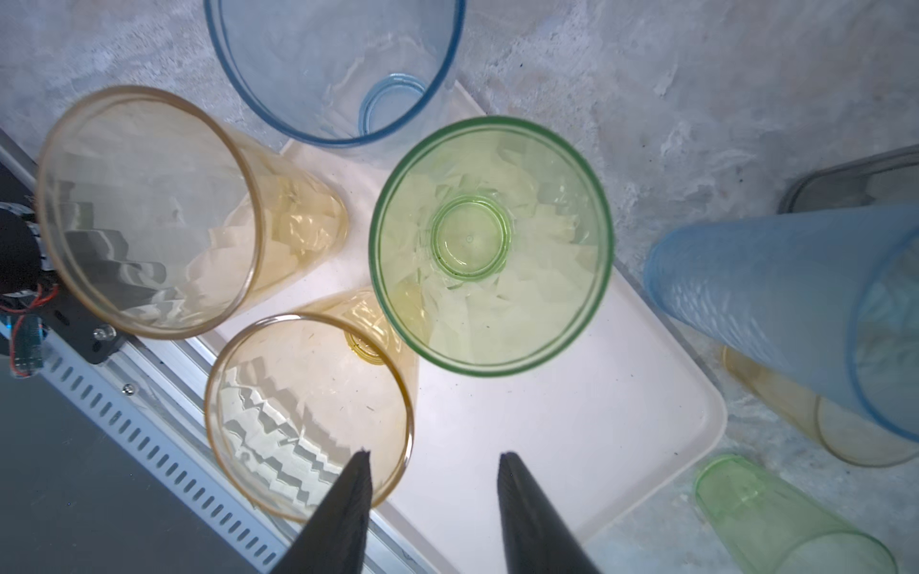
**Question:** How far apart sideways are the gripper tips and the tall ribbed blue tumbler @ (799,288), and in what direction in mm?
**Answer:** 140 mm to the right

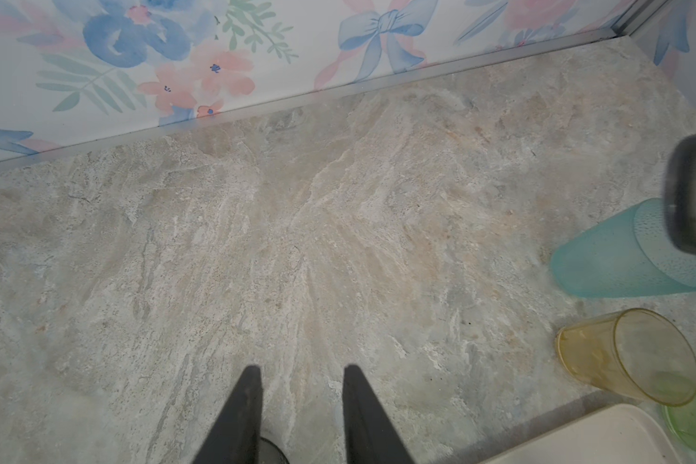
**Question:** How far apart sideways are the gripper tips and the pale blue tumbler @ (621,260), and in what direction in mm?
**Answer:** 299 mm to the right

